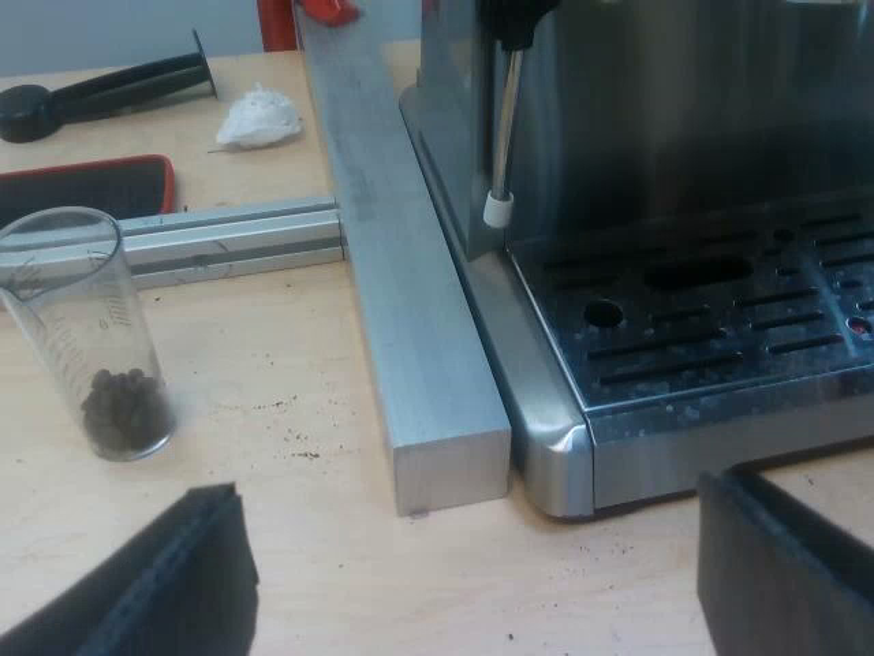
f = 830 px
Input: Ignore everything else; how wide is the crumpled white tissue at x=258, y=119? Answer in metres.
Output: 0.051 m.
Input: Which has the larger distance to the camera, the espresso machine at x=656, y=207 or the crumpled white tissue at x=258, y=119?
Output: The crumpled white tissue.
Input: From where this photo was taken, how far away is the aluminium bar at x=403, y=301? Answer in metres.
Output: 0.396 m.
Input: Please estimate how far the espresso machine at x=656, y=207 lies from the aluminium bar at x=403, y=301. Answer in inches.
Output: 5.5 in.
